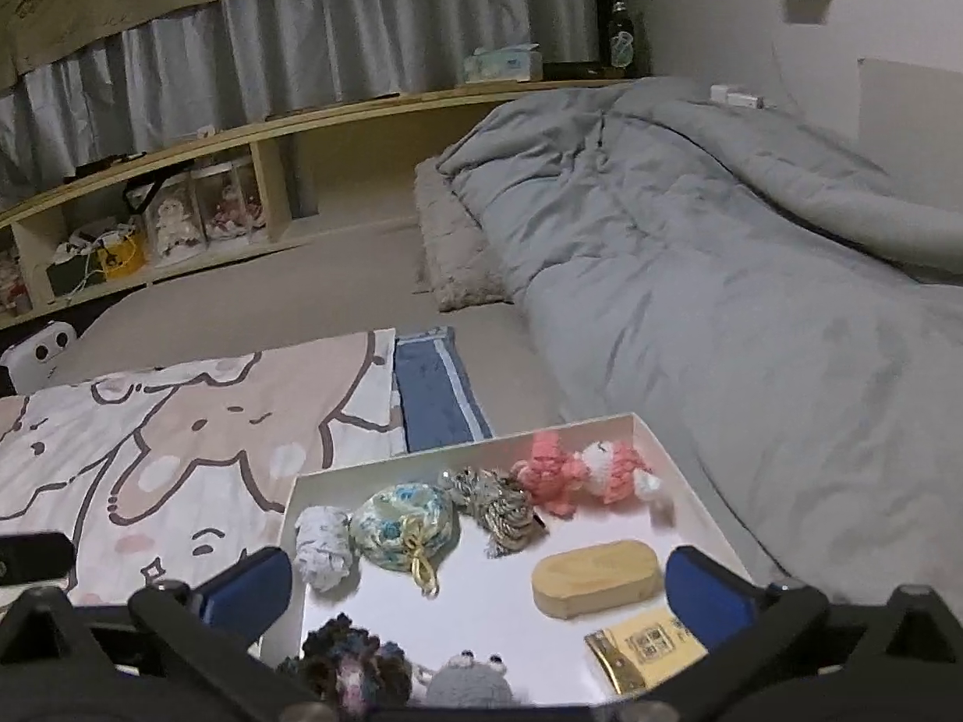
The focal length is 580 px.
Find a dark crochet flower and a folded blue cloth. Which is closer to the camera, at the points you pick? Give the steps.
Dark crochet flower: at (355, 661), depth ≈ 30.5 cm
Folded blue cloth: at (433, 389), depth ≈ 68.1 cm
Compare the depths: 30.5 < 68.1
Closer to the camera: dark crochet flower
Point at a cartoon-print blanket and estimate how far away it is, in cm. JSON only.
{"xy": [158, 458], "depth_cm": 61.1}
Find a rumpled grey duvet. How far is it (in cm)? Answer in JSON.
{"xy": [783, 273], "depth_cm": 53.4}
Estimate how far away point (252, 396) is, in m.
0.710
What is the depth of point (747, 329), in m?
0.454
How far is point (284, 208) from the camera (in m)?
1.348
